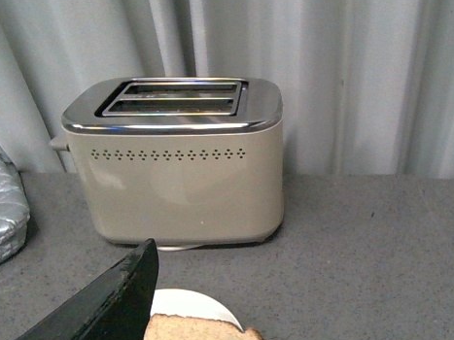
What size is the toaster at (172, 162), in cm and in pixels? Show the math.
Physical size ≈ 23.6 cm
Opposite edges: (75, 163), (282, 161)
Apparent size = √((282 - 75)² + (163 - 161)²) = 207 px
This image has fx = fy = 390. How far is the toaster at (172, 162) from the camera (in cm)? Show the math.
Distance = focal length · physical size / apparent size = 390 · 23.6 / 207 = 44.5 cm
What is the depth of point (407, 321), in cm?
40.9
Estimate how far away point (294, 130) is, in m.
0.636
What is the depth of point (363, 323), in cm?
40.7
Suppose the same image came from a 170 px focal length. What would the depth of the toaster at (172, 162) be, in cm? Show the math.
Distance = focal length · physical size / apparent size = 170 · 23.6 / 207 = 19.4 cm
